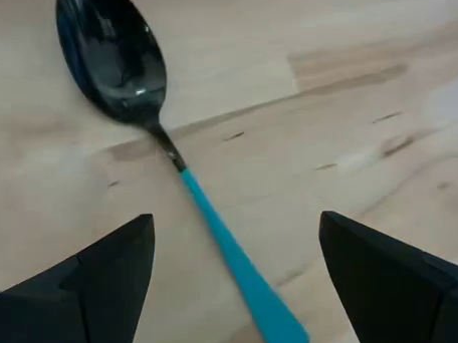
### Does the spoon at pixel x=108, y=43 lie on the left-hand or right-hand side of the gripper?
Easy: left.

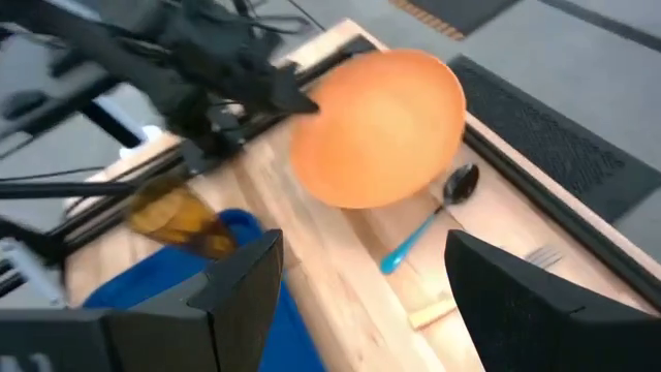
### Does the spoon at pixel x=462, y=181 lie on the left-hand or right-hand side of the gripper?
Easy: right.

